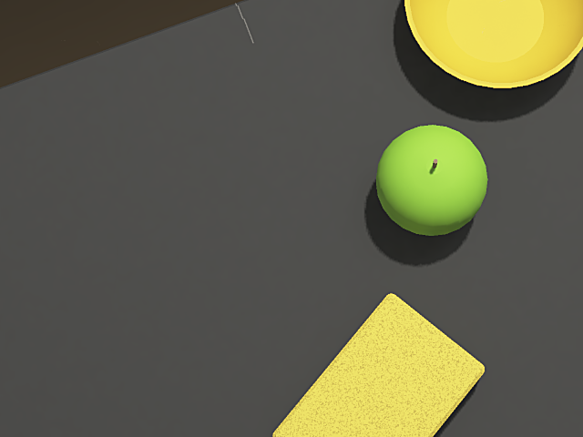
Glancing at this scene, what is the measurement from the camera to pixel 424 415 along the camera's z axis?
72.4 centimetres

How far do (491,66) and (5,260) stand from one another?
323 mm

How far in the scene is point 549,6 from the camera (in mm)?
801

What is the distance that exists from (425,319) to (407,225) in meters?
0.062

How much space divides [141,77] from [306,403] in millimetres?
235

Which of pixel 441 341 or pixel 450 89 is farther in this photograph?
pixel 450 89

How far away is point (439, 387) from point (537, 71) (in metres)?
0.203

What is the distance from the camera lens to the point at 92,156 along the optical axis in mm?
798

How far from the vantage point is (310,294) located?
2.528 feet

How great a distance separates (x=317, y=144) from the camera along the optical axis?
0.793m

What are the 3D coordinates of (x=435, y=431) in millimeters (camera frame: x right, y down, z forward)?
(82, 121, 723)

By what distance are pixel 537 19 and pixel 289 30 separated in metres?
0.157

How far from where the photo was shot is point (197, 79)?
2.649 feet

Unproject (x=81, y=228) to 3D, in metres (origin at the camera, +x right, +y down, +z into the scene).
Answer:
(-0.129, 0.006, 0.787)

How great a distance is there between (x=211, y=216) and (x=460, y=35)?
193 millimetres

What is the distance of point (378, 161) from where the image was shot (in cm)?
78.9

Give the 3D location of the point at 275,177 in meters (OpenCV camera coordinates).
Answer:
(-0.010, -0.026, 0.789)

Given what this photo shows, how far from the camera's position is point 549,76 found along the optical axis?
29.99 inches

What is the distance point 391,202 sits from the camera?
2.418 ft
